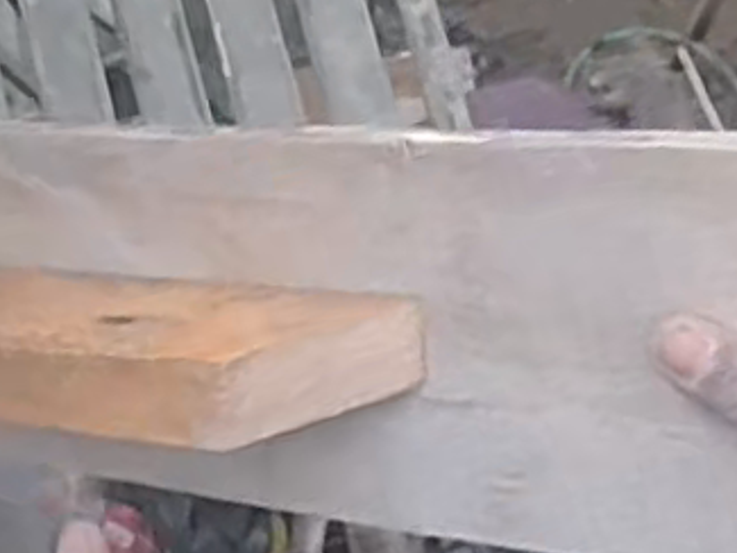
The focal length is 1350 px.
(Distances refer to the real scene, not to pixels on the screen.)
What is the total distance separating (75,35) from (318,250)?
109.6 centimetres

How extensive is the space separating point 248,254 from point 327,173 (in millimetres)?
46

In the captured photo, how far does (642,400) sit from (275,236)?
13.4 centimetres

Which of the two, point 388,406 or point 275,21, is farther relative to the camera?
point 275,21

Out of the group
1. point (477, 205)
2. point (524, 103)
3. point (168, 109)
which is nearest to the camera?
point (477, 205)

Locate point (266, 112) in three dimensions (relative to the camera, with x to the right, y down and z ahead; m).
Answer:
(-0.111, -0.179, 1.468)

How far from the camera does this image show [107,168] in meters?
0.479

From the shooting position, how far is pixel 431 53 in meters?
1.445

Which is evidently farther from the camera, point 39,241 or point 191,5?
point 191,5

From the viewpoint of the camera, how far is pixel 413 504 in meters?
0.488

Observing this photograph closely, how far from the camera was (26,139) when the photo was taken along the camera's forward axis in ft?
1.615

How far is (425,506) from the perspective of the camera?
0.487 meters

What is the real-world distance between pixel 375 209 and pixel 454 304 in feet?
0.133

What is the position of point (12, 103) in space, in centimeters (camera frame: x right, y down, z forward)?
(-38.1, -18.6, 144.0)

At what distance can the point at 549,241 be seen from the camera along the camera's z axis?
409 mm

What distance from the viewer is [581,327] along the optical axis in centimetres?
42.3

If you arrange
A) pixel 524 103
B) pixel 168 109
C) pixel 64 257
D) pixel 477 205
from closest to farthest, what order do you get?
pixel 477 205
pixel 64 257
pixel 168 109
pixel 524 103

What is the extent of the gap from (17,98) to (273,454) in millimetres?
1025

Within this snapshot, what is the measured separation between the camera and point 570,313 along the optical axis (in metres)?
0.422

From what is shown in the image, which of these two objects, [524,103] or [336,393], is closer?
[336,393]

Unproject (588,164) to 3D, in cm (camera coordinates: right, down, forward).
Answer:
(6.4, -3.3, 39.3)

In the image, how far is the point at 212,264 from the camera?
0.470 m

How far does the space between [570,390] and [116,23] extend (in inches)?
44.64
